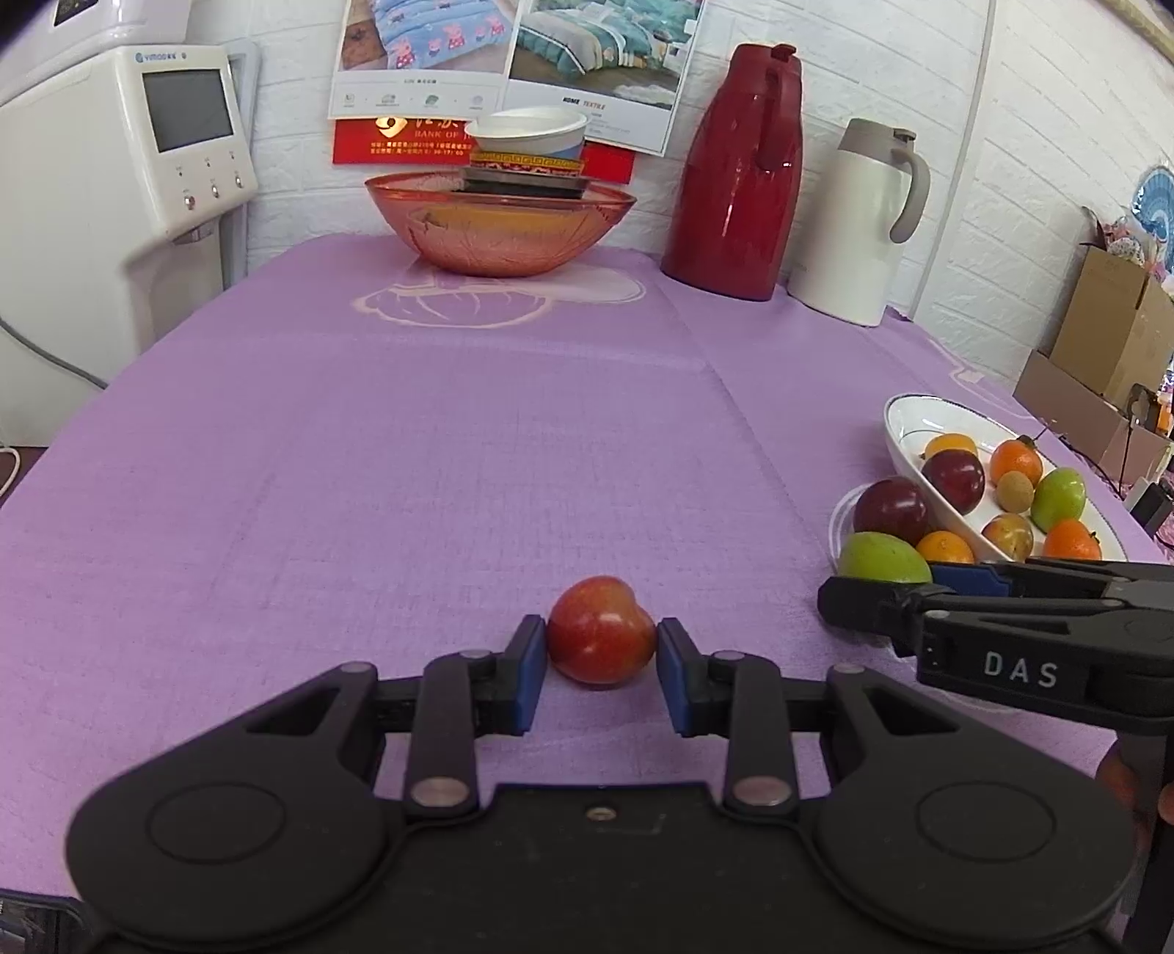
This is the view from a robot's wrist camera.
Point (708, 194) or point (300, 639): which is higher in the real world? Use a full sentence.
Of point (708, 194) and point (300, 639), point (708, 194) is higher.
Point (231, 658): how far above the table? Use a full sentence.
Point (231, 658) is 0 mm above the table.
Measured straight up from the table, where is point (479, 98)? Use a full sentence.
Measured up from the table, point (479, 98) is at 175 mm.
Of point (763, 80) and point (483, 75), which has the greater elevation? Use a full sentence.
The one that's higher is point (763, 80).
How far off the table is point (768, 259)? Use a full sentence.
Relative to the table, the height of point (768, 259) is 46 mm.
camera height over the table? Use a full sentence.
The lens's height over the table is 139 mm.
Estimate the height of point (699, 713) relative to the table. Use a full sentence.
Measured up from the table, point (699, 713) is at 48 mm.
